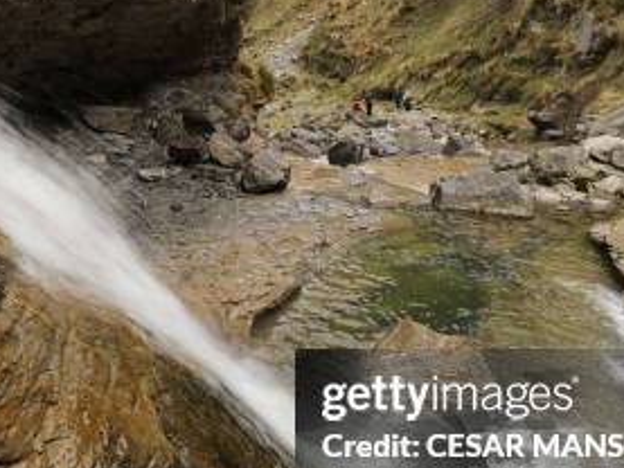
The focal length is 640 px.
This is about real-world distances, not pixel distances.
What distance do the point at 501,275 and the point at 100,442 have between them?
7152mm

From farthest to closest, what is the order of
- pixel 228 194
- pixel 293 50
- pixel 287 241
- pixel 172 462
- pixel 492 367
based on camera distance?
pixel 293 50
pixel 228 194
pixel 287 241
pixel 492 367
pixel 172 462

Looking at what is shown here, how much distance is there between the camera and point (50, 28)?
30.4 feet

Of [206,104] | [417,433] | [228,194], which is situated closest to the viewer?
[417,433]

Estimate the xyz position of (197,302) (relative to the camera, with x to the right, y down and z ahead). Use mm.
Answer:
(-1186, 701, 6351)

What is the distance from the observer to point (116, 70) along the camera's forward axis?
12.3 metres

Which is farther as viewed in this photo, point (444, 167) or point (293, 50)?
point (293, 50)

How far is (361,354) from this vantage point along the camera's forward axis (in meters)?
5.86

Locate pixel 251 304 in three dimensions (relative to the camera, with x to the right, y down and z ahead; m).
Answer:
(-0.66, 0.74, 6.56)

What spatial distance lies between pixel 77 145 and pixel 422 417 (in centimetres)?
788

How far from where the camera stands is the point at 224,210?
9860 mm

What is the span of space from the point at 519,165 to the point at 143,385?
1366 centimetres

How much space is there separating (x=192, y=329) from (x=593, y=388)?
3414 mm

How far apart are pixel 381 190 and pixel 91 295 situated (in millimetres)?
9225

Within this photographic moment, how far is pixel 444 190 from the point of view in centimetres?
1202

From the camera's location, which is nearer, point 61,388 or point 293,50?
point 61,388

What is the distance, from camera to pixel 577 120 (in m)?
20.2

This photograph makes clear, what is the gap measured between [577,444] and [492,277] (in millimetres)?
3504

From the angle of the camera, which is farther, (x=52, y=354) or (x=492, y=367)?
(x=492, y=367)

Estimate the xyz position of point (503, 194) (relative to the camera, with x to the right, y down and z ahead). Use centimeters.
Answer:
(310, -64, 1193)

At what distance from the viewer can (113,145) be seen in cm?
1110

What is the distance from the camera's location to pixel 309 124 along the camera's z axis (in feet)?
74.3

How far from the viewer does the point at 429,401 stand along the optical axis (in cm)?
523
